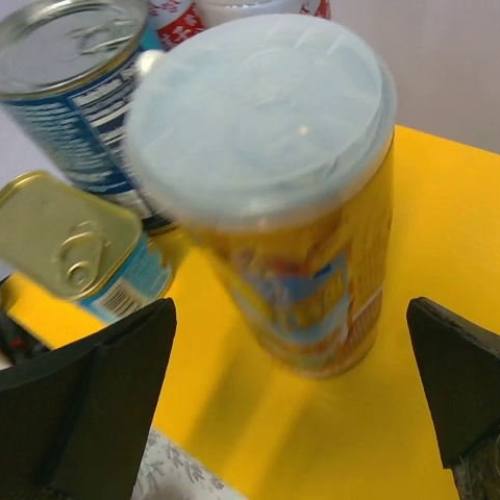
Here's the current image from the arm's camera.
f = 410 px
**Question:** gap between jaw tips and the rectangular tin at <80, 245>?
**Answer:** 119 millimeters

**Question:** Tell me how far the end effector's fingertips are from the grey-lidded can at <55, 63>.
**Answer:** 147 millimeters

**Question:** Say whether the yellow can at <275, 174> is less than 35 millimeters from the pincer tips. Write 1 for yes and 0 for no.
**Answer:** 0

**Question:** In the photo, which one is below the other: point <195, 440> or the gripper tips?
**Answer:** point <195, 440>

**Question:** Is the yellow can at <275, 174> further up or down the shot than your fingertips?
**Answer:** up

